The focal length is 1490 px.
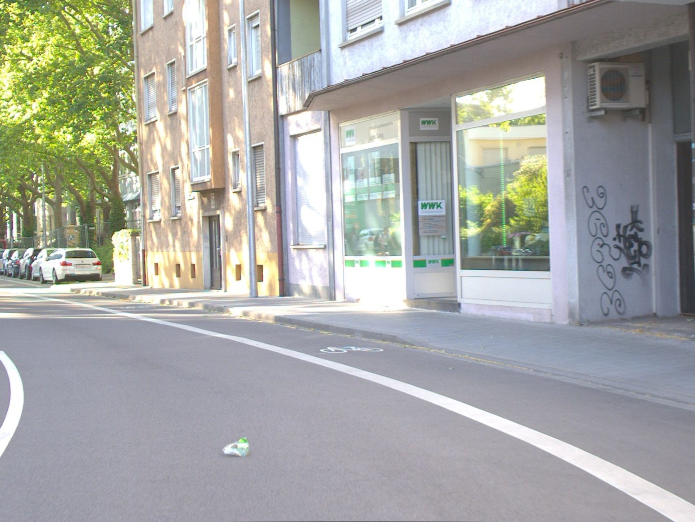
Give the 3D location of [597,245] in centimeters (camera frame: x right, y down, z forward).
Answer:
(328, -20, 1948)

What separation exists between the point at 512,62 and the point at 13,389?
10.2 m

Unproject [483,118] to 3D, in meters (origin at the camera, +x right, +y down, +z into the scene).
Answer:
(2.07, -2.16, 22.68)

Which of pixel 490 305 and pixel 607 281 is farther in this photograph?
pixel 490 305

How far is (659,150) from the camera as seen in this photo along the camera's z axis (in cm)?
1970

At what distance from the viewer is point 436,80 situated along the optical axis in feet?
80.0

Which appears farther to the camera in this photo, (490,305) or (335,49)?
(335,49)

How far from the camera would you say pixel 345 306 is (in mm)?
25165

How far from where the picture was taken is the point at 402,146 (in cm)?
2616

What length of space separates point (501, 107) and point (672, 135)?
3166mm

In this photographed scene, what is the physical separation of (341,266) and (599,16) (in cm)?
1247

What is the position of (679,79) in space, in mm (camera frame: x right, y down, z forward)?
(4396, -2388, 19710)

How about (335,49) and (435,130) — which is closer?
(435,130)

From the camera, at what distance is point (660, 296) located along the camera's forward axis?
1977 centimetres

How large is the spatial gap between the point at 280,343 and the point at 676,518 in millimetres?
11676

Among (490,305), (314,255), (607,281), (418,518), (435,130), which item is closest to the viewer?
(418,518)

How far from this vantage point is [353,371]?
15.2 meters

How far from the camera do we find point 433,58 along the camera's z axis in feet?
72.3

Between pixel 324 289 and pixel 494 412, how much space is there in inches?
750

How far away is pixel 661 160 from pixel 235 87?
1868 cm

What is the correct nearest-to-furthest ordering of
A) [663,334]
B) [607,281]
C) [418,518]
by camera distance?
[418,518], [663,334], [607,281]

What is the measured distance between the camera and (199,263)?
41454 mm

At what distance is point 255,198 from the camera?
35369mm
